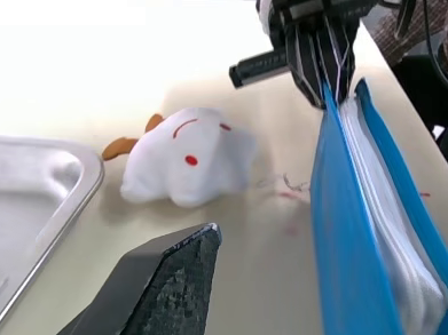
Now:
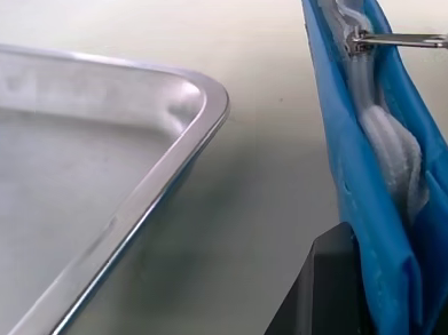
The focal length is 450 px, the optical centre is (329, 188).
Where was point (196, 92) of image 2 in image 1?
[75, 161]
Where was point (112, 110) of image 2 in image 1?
[4, 179]
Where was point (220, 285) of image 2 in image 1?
hidden
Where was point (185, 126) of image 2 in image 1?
[67, 192]
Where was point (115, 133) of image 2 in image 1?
[8, 199]
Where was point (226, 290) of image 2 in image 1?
hidden
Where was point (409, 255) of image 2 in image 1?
on the gripper
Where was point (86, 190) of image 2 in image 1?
out of view
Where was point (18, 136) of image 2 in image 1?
out of view
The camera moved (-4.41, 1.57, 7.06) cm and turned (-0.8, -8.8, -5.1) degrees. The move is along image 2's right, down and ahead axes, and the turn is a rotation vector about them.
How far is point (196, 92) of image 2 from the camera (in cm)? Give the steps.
Match in image 1: (75, 161)
Lens distortion: small
Without the rotation = (75, 161) rotated by (0.8, 8.8, 5.1) degrees = (163, 139)
Disparity in y = 139 - 92 = 47 px
Pixels from centre = 139 - 188 = -49 px
Depth = (focal length * move down - pixels from centre * move ahead) / disparity = (450 * 1.57 - (-49) * 7.06) / 47 = (706.5 - (-345.94)) / 47 = 1052.44 / 47 = 22.4 cm
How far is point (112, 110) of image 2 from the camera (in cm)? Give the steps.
Match in image 1: (4, 179)
Lens distortion: too large to triangulate
Depth by eye ≈ 24.2 cm
